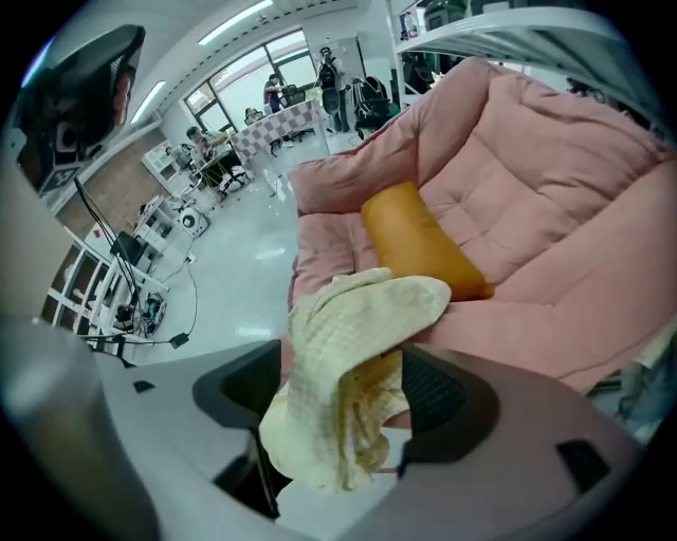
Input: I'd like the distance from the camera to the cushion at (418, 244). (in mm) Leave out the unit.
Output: 267
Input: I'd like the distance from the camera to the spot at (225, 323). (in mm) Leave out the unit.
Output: 919
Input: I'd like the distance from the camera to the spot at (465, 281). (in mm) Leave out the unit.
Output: 210
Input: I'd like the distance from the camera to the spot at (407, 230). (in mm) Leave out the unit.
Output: 293
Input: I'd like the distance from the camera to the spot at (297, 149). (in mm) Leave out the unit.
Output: 2561
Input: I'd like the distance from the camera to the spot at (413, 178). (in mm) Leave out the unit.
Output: 411
